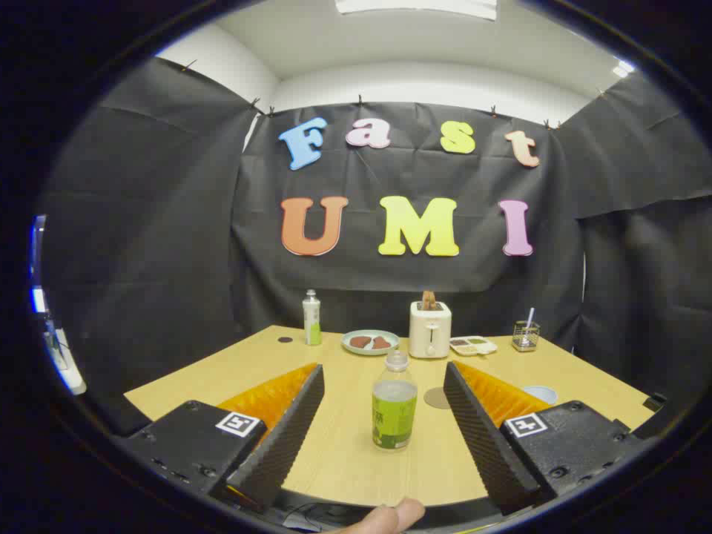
depth of the plate @ (370, 342)
Answer in a sentence.
Along the camera's viewing axis, the plate @ (370, 342) is 802 millimeters out.
how far away is the plate @ (370, 342) from the taller capped bottle @ (311, 317)
Answer in a sentence.
Going straight from the taller capped bottle @ (311, 317) to the plate @ (370, 342) covers 226 millimeters.
Say how far the round coaster @ (437, 398) is from the small tray @ (472, 345). Answer in a sentence.
The direct distance between the round coaster @ (437, 398) and the small tray @ (472, 345) works out to 352 millimeters.
For this image, determine the depth of the surface at (228, 169). Answer in a sentence.
In this image, the depth of the surface at (228, 169) is roughly 929 millimeters.
In this picture, how far from the camera is the taller capped bottle @ (311, 317)? Answer in a sentence.
From where the picture was taken, the taller capped bottle @ (311, 317) is about 787 millimeters away.
